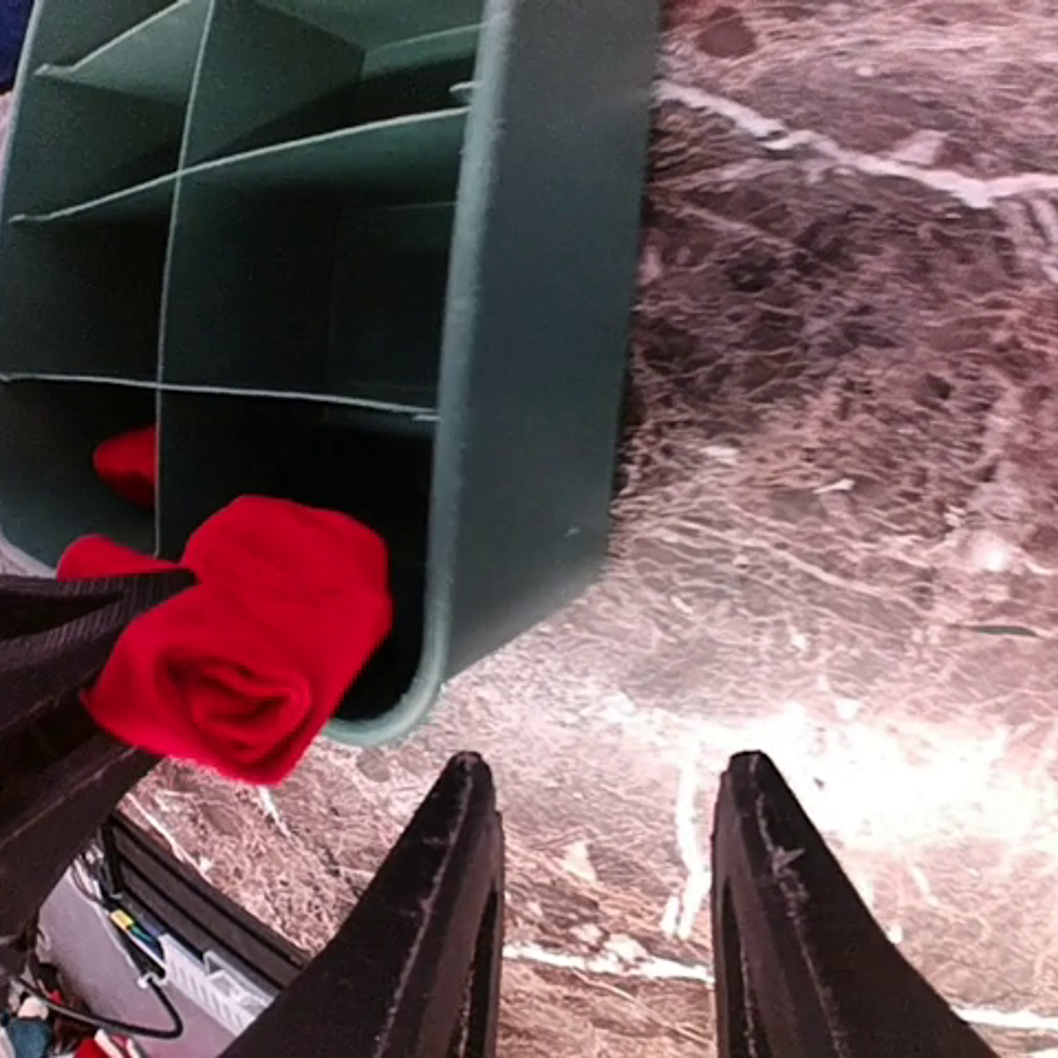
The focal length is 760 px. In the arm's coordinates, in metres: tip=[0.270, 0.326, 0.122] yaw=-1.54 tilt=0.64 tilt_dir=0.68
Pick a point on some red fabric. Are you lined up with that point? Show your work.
Red fabric: pixel (225, 677)
Where the gripper would land if it went straight down: (802, 607)
Error right in the image ~ -0.069 m
Error up in the image ~ 0.003 m
Image right, in the arm's axes = (cos(yaw), sin(yaw)) = (cos(-1.54), sin(-1.54)) = (0.031, -1.000)
Image up, in the arm's axes = (-sin(yaw), cos(yaw)) = (1.000, 0.031)
Move = error right * image right + error up * image up = -0.069 * (0.031, -1.000) + 0.003 * (1.000, 0.031) = (0.001, 0.069) m
Goal = tip + move = (0.270, 0.326) + (0.001, 0.069) = (0.271, 0.395) m
Length of the move = sqrt(0.001**2 + 0.069**2) = 0.069 m
Lined up (within 0.02 m)? 0.069 >= 0.02, so no
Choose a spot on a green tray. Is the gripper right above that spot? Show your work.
Green tray: pixel (314, 236)
Where the gripper would land if it went straight down: (802, 607)
Error right in the image ~ -0.145 m
Error up in the image ~ 0.108 m
Image right, in the arm's axes = (cos(yaw), sin(yaw)) = (cos(-1.54), sin(-1.54)) = (0.031, -1.000)
Image up, in the arm's axes = (-sin(yaw), cos(yaw)) = (1.000, 0.031)
Move = error right * image right + error up * image up = -0.145 * (0.031, -1.000) + 0.108 * (1.000, 0.031) = (0.104, 0.148) m
Goal = tip + move = (0.270, 0.326) + (0.104, 0.148) = (0.374, 0.474) m
Length of the move = sqrt(0.104**2 + 0.148**2) = 0.181 m
Lined up (within 0.02 m)? 0.181 >= 0.02, so no
